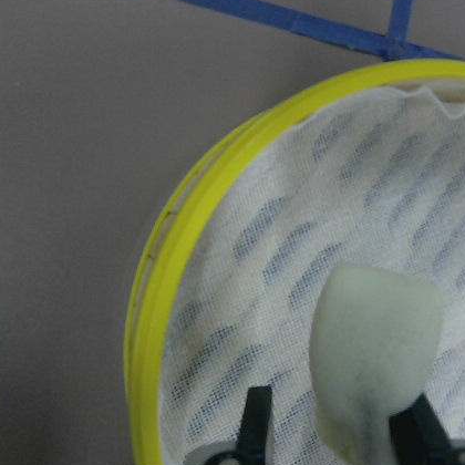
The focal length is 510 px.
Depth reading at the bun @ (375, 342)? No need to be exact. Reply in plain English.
About 154 millimetres.
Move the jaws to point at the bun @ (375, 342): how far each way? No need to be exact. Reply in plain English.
Slide 12 millimetres right and 25 millimetres up.
